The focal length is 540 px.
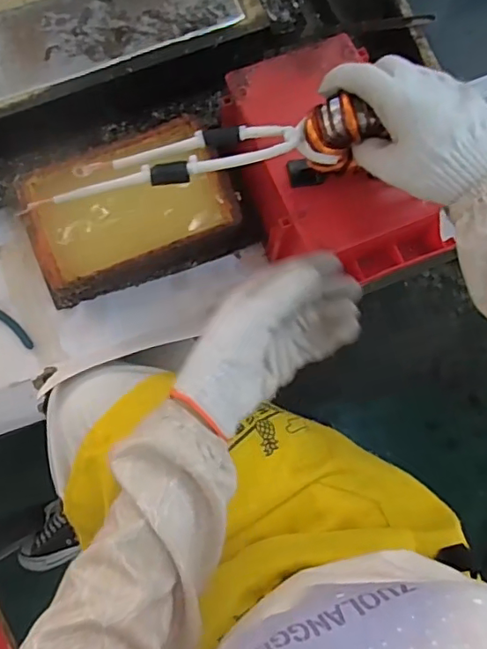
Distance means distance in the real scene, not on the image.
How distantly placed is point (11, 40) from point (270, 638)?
23.09 inches

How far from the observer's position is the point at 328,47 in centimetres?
52.6

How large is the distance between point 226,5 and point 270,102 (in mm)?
145

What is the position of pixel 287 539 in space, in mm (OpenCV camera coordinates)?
(35, 174, 451)

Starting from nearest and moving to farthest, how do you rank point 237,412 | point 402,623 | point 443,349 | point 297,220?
point 402,623 < point 237,412 < point 297,220 < point 443,349

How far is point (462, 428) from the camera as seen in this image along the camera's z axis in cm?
138.8

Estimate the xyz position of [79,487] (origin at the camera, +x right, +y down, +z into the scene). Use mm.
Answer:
(-155, 153, 513)

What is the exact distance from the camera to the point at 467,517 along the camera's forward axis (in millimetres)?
1344

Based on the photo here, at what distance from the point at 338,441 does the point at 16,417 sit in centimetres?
33.3

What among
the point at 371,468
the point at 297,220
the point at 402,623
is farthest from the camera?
the point at 371,468

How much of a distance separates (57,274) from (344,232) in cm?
27.5

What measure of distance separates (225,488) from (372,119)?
0.293 meters

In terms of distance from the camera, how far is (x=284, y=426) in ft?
1.724

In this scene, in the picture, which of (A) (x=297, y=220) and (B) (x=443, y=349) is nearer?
(A) (x=297, y=220)

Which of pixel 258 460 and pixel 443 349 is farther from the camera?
pixel 443 349

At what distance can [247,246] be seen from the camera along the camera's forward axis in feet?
1.959

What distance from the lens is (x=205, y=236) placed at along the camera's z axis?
53.2cm

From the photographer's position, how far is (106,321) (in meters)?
0.564

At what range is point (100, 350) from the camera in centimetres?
55.7

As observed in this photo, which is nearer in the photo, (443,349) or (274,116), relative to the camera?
(274,116)

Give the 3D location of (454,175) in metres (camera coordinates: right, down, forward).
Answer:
(0.143, -0.101, 0.368)

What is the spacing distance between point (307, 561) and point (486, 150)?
0.331 m

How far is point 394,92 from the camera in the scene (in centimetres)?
37.3
